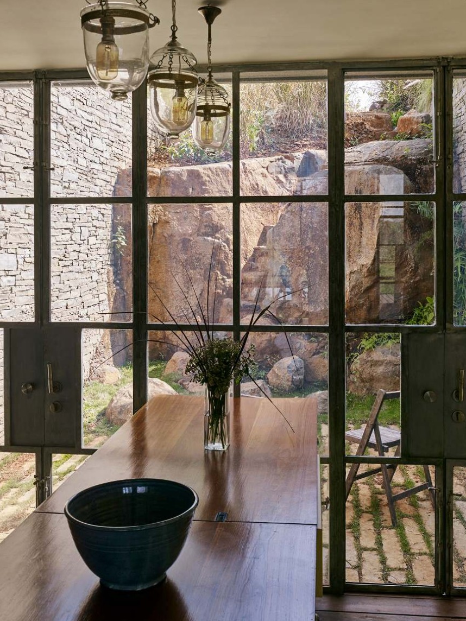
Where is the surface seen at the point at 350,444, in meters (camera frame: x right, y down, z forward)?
(0.62, 0.70, 3.48)

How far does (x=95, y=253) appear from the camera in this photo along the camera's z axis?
11.8ft

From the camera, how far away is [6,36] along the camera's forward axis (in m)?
3.05

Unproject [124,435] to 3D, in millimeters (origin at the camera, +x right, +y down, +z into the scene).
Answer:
(-414, 479, 2558)

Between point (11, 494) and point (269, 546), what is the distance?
2539 mm

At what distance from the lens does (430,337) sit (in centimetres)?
339

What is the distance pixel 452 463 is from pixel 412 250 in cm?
111

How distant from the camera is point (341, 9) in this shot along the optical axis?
270 cm

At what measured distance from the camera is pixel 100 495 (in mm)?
1540

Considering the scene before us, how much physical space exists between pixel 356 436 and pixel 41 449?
5.63 ft

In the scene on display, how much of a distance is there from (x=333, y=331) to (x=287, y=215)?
0.65 meters

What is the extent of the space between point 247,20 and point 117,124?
1030mm

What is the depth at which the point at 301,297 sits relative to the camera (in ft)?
11.4

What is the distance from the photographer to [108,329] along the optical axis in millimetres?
3627

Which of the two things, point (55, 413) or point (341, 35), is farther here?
point (55, 413)

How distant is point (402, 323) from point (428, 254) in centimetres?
38

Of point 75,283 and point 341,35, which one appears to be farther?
point 75,283

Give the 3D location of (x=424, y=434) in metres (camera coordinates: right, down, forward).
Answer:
(0.99, 0.64, 3.42)

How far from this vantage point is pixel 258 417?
2837mm

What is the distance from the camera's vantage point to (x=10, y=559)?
155 cm

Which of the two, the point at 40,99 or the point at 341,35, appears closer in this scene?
the point at 341,35
